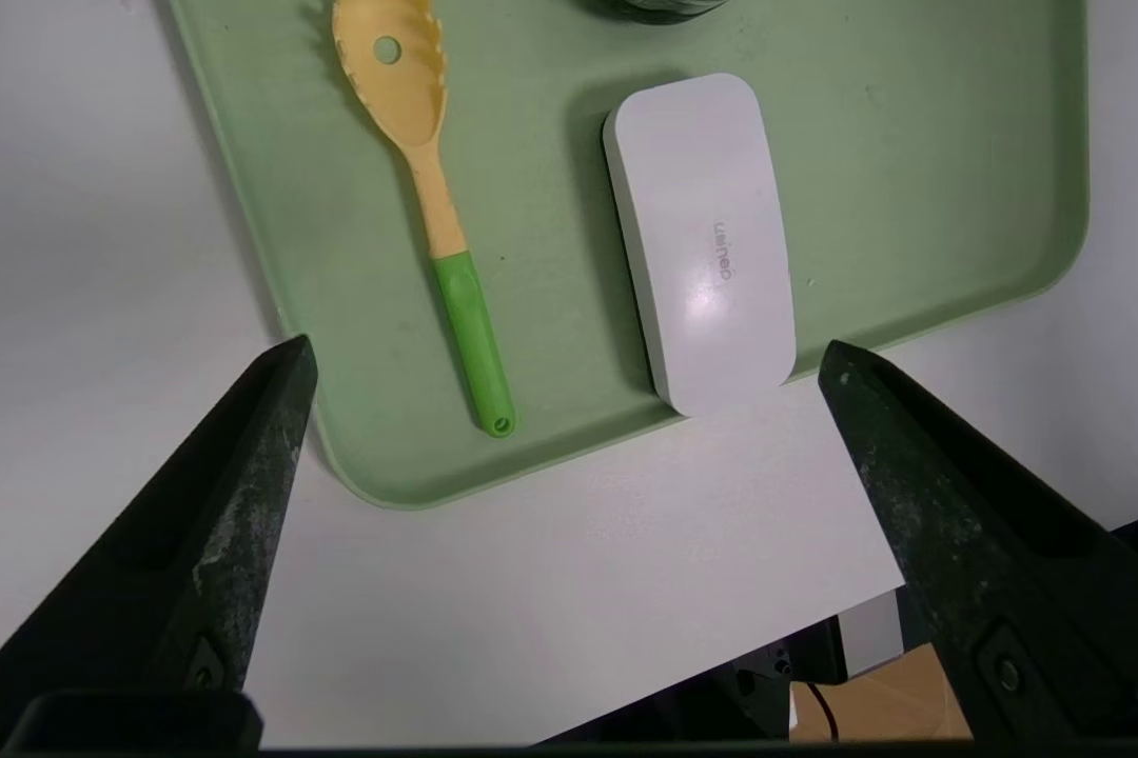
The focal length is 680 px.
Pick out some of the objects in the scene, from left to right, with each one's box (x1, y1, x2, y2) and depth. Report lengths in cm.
green tray: [174, 0, 1087, 508]; 31.2 cm
brown cardboard box: [791, 644, 972, 742]; 53.4 cm

